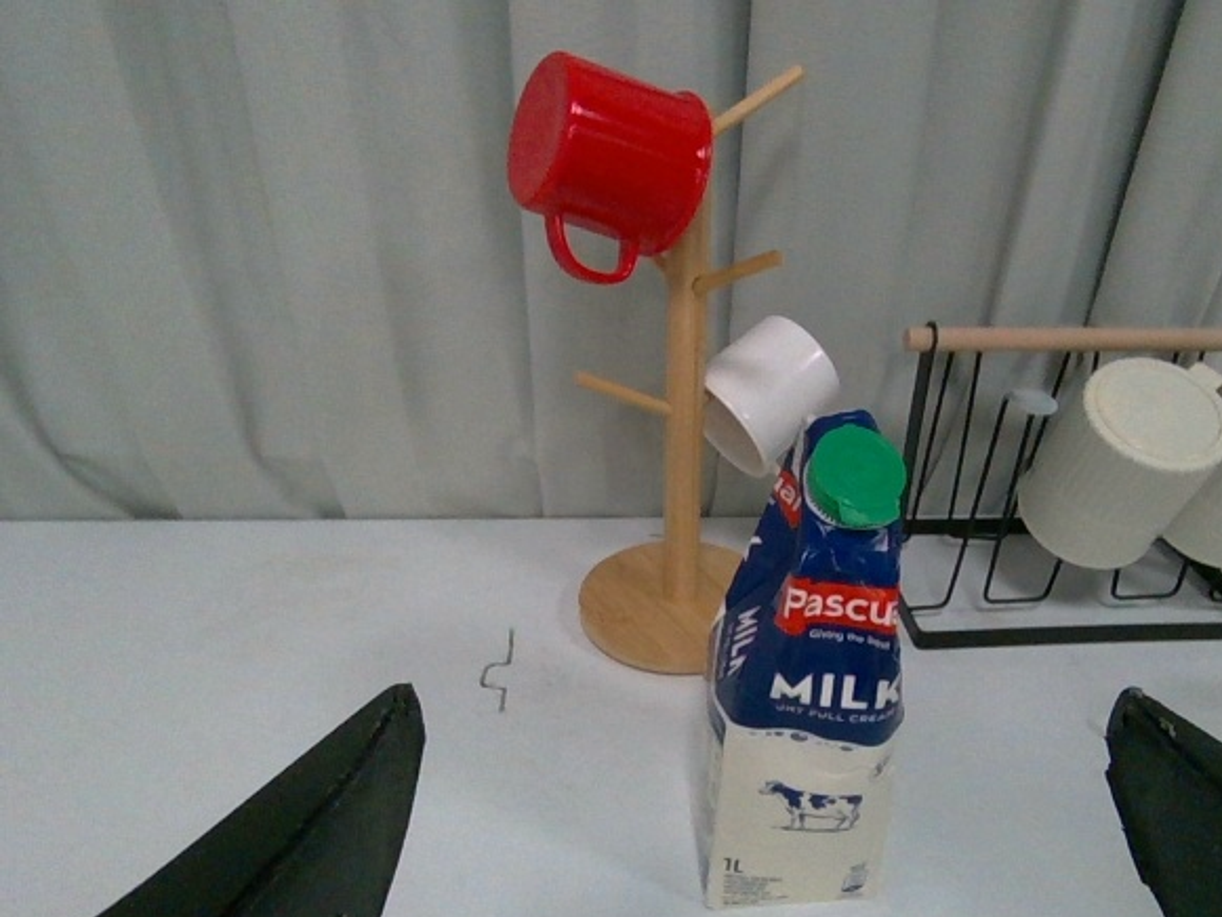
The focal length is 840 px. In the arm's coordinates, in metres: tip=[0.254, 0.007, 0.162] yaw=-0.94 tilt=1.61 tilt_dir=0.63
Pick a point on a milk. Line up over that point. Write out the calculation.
Milk: pixel (810, 671)
Spot straight below the gripper: below the picture
Gap right in the picture ~ 0.041 m
Gap up in the picture ~ 0.139 m
Picture right, in the arm's axes = (cos(yaw), sin(yaw)) = (cos(-0.94), sin(-0.94)) = (0.590, -0.808)
Picture up, in the arm's axes = (-sin(yaw), cos(yaw)) = (0.808, 0.590)
Move = gap right * picture right + gap up * picture up = 0.041 * (0.590, -0.808) + 0.139 * (0.808, 0.590) = (0.137, 0.049) m
New position = tip + move = (0.254, 0.007) + (0.137, 0.049) = (0.391, 0.056) m
Distance to move = sqrt(0.137**2 + 0.049**2) = 0.145 m
Lined up before moving (within 0.02 m)? 0.145 >= 0.02, so no
